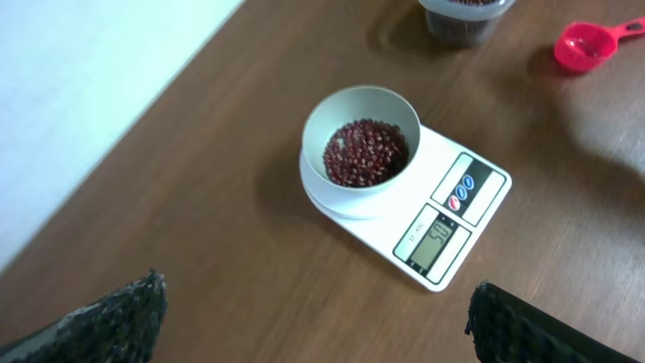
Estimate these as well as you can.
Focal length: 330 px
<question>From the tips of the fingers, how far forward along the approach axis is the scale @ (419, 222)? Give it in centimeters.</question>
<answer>22</answer>
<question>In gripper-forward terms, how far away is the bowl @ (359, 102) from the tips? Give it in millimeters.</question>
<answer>300</answer>
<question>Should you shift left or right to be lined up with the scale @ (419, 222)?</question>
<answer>right</answer>
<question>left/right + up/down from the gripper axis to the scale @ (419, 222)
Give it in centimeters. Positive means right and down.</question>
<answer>10, 12</answer>
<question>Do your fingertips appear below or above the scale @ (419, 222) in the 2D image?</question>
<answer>below</answer>
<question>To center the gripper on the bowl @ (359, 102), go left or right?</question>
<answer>right</answer>
